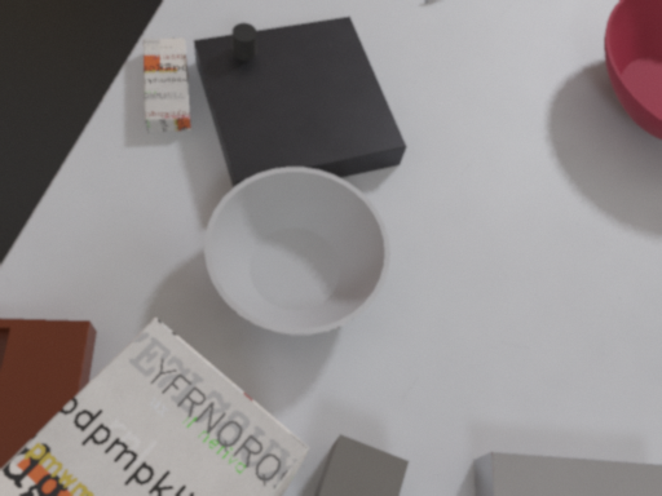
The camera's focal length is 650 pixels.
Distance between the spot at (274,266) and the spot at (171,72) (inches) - 6 inches
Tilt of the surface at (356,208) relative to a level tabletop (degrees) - 70 deg
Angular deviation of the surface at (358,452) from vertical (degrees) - 90 deg
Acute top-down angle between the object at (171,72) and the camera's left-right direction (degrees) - 82 deg
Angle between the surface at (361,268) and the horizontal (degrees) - 49 deg
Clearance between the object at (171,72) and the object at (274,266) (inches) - 3 inches
